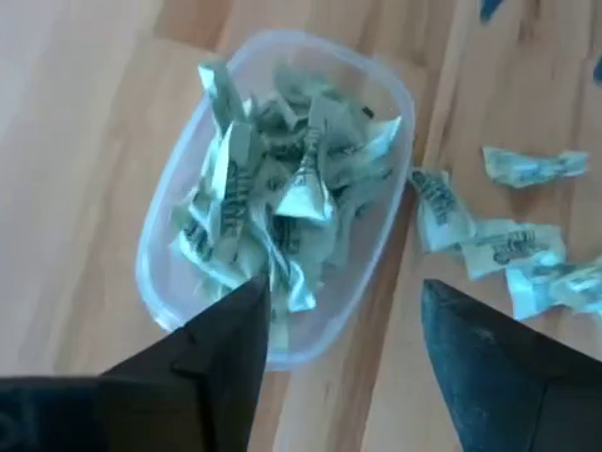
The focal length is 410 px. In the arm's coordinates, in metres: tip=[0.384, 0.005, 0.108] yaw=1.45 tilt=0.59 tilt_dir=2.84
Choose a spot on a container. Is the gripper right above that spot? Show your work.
Container: at (168, 276)
Spot straight below the gripper: (311, 314)
Offset right in the image: about -0.073 m
Offset up in the image: about 0.018 m
Image right, in the arm's axes = (cos(yaw), sin(yaw)) = (cos(1.45), sin(1.45)) = (0.121, 0.993)
Image up, in the arm's axes = (-sin(yaw), cos(yaw)) = (-0.993, 0.121)
Move = offset right * image right + offset up * image up = -0.073 * (0.121, 0.993) + 0.018 * (-0.993, 0.121) = (-0.027, -0.070) m
New position = tip + move = (0.384, 0.005) + (-0.027, -0.070) = (0.357, -0.065) m
Distance to move = sqrt((-0.027)^2 + (-0.070)^2) = 0.075 m
Lined up (within 0.02 m)? 0.075 >= 0.02, so no
